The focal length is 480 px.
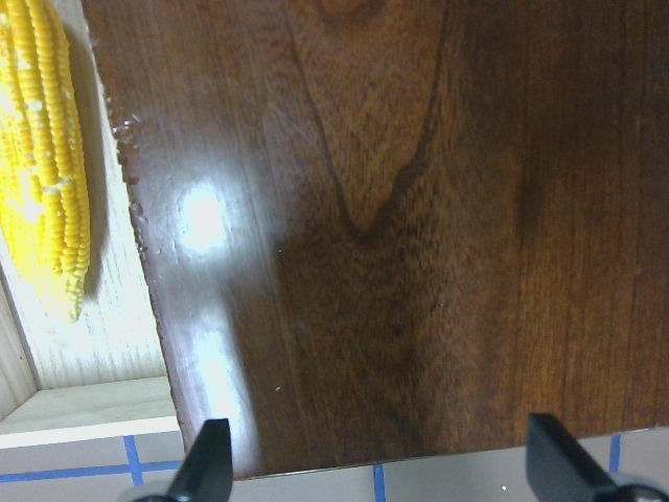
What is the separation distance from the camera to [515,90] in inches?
7.73

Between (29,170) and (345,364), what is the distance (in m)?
0.185

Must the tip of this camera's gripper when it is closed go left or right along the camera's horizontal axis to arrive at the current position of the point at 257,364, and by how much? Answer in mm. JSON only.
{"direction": "left", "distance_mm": 49}

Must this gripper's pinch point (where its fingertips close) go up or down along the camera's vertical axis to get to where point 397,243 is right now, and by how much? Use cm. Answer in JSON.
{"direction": "up", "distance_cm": 6.2}

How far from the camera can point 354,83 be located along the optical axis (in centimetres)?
19.4

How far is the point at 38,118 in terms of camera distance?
0.241m

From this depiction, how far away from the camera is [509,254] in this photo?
0.214 metres

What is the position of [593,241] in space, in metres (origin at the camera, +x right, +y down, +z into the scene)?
(0.113, -0.005, 0.213)

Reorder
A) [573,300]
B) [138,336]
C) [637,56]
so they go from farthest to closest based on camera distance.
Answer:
[138,336] > [573,300] > [637,56]

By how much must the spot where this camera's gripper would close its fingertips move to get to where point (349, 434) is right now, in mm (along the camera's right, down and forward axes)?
(-6, 30, 74)

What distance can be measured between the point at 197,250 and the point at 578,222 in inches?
6.54

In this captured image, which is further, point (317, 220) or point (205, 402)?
point (205, 402)

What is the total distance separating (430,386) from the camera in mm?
229

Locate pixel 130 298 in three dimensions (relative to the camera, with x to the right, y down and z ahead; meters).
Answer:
(-0.131, 0.029, 0.306)

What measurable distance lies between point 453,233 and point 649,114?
0.094 metres

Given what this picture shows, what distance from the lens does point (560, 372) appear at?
0.229 metres

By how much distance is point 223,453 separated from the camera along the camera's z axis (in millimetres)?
136

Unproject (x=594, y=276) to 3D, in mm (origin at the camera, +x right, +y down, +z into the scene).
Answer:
(115, 11, 217)

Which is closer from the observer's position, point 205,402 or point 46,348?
point 205,402

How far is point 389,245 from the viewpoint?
0.692 feet

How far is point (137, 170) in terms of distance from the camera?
20.1 cm

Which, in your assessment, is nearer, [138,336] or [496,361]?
[496,361]

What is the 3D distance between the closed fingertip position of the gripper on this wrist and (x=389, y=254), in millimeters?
78

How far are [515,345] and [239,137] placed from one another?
154 mm

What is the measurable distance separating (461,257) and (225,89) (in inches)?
4.79

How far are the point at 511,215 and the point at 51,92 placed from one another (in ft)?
0.759

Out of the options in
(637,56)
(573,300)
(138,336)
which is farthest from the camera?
(138,336)
